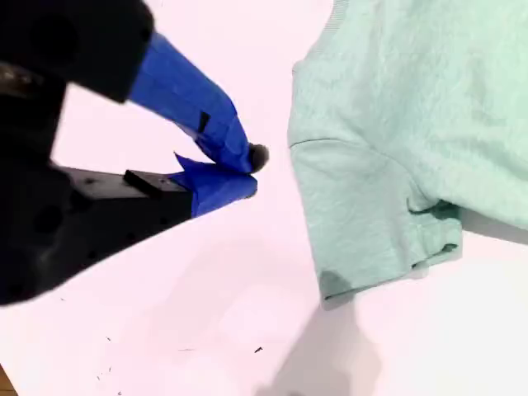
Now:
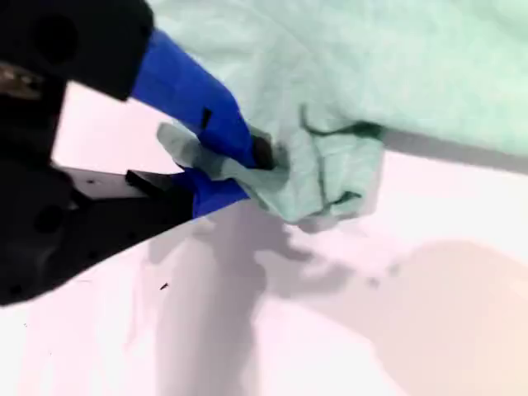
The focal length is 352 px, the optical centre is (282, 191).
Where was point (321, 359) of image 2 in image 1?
[367, 365]
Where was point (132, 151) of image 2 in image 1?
[210, 225]
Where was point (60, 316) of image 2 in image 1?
[136, 366]
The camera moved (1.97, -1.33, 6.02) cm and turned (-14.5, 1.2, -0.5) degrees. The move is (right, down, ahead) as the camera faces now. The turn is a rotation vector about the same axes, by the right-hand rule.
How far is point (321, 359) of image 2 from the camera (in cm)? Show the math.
Same point in image 1: (367, 365)
Lens distortion: too large to triangulate
Depth by eye ≈ 10.2 cm
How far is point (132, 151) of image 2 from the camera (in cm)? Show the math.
Same point in image 1: (210, 225)
Lens distortion: small
With the camera's turn undone = (210, 225) rotated by (14.5, -1.2, 0.5) degrees = (202, 135)
Disparity in x = 202 − 132 = 70 px
Pixels from centre = 202 − 282 = -80 px
Depth = (focal length × move right − pixels from centre × move ahead) ÷ disparity = (352 × 1.97 − (-80) × 6.02) ÷ 70 = (693.44 − (-481.6)) ÷ 70 = 1175.04 ÷ 70 = 16.8 cm
